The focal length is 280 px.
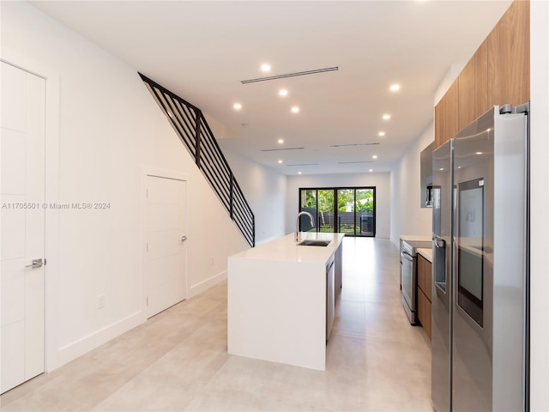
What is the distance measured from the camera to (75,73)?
2.53 metres

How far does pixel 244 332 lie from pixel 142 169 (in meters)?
2.19

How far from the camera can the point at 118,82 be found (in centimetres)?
299

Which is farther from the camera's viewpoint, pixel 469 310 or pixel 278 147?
pixel 278 147

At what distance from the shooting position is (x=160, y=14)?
2258 mm

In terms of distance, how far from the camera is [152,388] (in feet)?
6.78

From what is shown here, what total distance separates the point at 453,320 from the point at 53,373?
298 cm

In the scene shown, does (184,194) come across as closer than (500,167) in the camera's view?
No

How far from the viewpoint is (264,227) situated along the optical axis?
10586 millimetres

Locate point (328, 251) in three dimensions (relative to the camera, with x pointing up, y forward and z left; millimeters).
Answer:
(-473, 2889, -572)

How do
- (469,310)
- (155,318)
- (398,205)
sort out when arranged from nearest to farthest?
(469,310)
(155,318)
(398,205)

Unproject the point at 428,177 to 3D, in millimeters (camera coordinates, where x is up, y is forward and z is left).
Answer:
(389, 3729, -2086)

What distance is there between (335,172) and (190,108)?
8943 mm

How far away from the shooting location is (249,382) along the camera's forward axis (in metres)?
2.15

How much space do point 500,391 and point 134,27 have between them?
11.1 ft

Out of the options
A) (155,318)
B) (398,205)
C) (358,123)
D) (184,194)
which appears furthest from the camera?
(398,205)

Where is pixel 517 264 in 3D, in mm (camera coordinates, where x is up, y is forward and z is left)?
(-221, 1034, -914)

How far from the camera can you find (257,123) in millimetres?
5188

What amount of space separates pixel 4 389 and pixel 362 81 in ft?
14.7

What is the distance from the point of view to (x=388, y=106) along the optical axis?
14.0 feet

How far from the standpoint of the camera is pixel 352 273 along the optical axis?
18.7 ft

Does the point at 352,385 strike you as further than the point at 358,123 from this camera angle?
No

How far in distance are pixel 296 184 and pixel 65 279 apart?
1152cm
